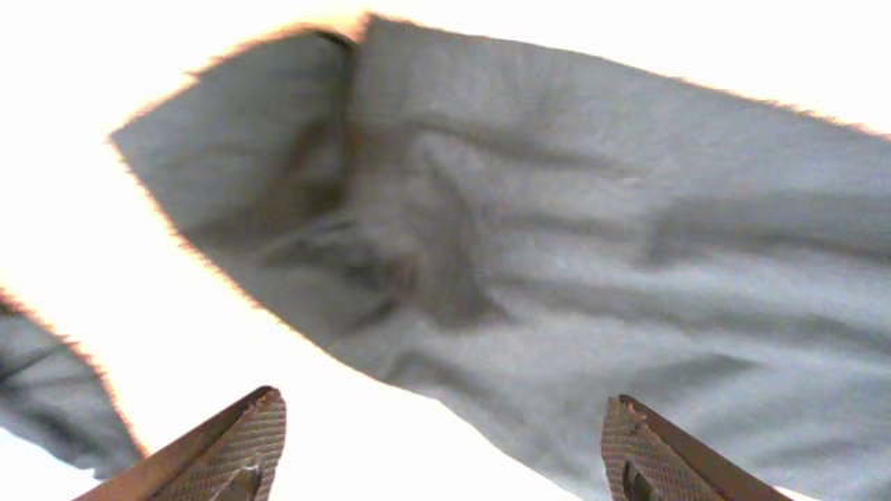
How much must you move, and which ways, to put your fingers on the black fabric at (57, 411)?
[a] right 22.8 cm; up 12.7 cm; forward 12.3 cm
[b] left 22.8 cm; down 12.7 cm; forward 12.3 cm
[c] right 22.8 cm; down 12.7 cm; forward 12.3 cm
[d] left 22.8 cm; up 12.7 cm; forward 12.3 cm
[b]
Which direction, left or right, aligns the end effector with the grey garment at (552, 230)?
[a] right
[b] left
[a]
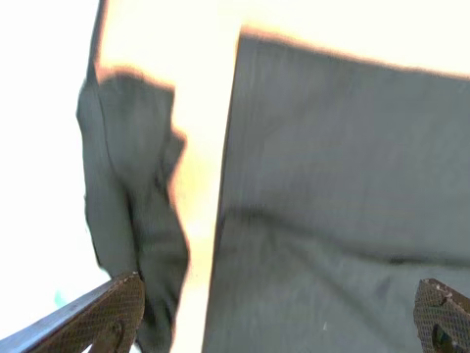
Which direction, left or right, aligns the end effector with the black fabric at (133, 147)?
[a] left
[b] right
[a]
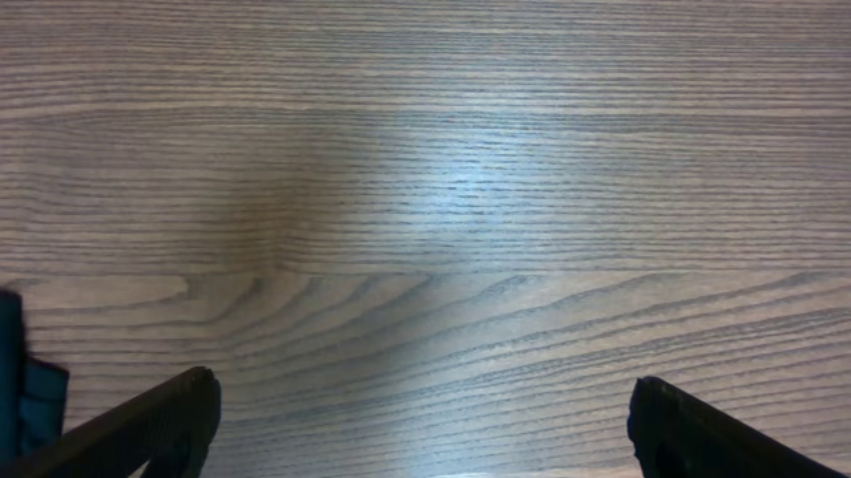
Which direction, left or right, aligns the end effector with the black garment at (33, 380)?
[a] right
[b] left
[b]
